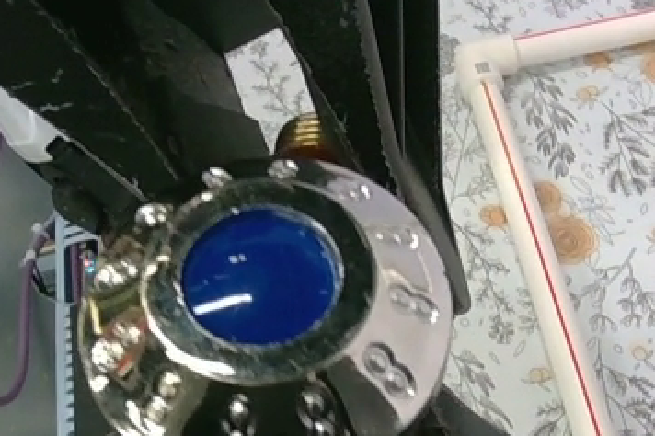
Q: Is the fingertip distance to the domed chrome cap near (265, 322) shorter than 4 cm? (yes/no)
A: No.
